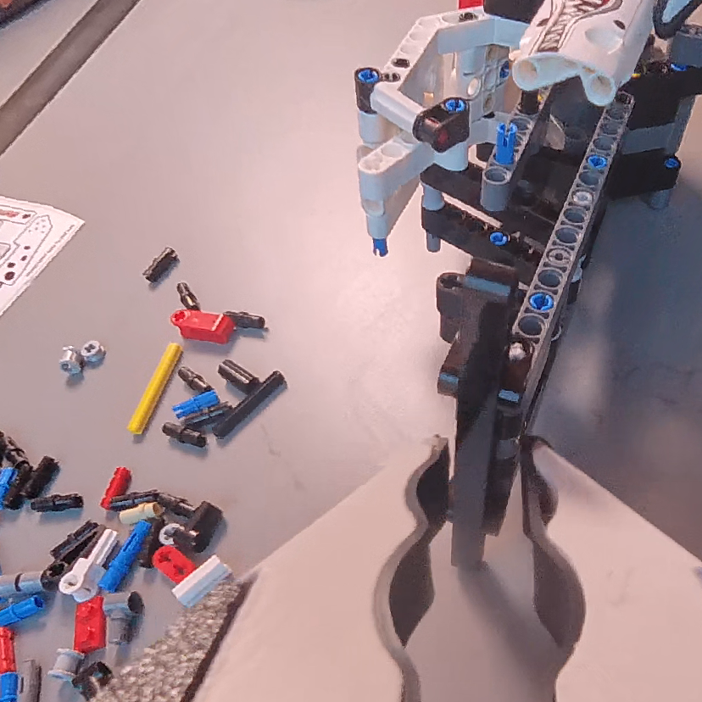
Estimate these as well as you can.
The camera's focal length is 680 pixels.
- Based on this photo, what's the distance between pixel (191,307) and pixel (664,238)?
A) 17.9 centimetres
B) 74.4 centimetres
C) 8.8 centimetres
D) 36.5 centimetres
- A
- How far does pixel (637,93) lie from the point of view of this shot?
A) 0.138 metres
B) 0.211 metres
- B
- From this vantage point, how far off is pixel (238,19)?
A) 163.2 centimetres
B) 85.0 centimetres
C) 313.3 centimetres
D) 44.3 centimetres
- D
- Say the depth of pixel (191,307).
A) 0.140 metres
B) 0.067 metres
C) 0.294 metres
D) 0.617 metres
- C
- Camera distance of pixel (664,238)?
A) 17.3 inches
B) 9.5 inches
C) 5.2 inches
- B
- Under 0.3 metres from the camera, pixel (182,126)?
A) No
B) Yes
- A
